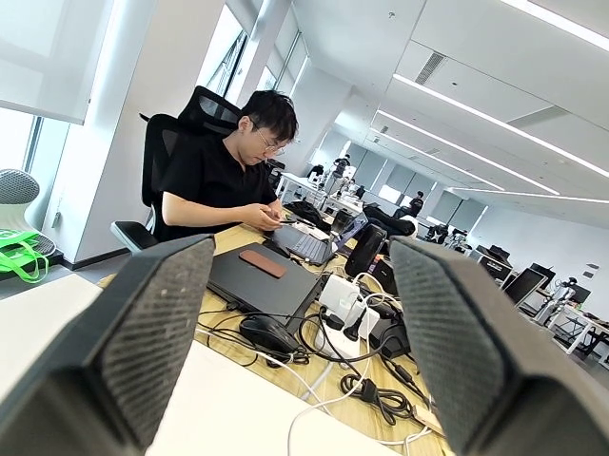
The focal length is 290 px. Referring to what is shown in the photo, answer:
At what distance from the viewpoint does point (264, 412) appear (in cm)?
37.3

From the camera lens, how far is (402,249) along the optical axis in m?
0.09

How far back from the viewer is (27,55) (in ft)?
3.52

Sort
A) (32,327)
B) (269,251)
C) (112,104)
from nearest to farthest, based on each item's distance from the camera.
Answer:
(32,327) < (269,251) < (112,104)

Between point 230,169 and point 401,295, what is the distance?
985 millimetres

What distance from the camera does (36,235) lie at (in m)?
1.34

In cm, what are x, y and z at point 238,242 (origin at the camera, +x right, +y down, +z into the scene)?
(-20.1, 2.3, 89.8)

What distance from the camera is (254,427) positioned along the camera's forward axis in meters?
0.35

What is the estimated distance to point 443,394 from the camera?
0.226 feet

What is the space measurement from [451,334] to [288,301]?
23.38 inches

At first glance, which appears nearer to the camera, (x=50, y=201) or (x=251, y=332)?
(x=251, y=332)

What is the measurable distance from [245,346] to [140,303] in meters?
0.45

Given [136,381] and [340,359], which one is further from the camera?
[340,359]

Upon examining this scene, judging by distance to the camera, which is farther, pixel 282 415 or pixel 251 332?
pixel 251 332

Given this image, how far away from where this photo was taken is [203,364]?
40.1 cm

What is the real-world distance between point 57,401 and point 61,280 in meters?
0.50

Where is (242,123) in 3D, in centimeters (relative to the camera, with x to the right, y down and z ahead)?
(-19.9, -37.2, 95.4)

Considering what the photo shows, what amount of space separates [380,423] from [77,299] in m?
0.49

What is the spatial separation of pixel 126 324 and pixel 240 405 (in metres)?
0.37

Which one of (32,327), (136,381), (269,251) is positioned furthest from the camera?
(269,251)

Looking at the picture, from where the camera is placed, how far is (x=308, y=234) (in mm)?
1376

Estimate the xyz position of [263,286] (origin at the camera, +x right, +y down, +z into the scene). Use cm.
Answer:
(-9.0, 11.7, 65.6)

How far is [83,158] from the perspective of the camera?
1301mm
